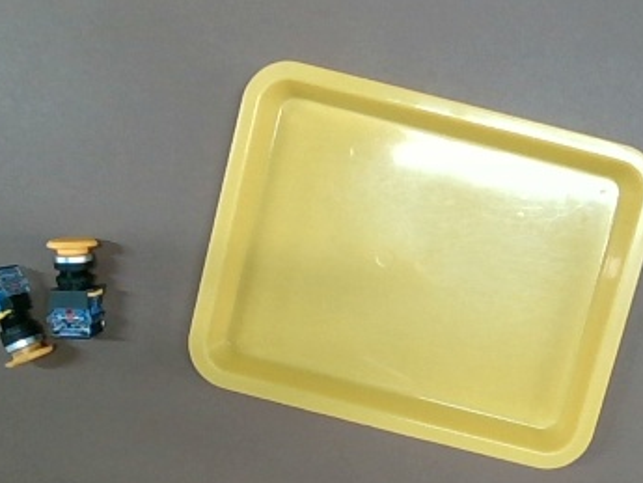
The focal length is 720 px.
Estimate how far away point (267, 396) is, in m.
0.579
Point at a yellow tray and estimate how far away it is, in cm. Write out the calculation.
Location: (424, 260)
Edges: (217, 213), (625, 318)
Size in the image = √((625 − 217)² + (318 − 213)²) = 421 px
True size ≈ 33.0 cm
Distance = focal length × true size ÷ size in the image = 720 × 33.0 ÷ 421 = 56.4 cm
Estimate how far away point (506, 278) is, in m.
0.588
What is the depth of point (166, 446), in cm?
61.3
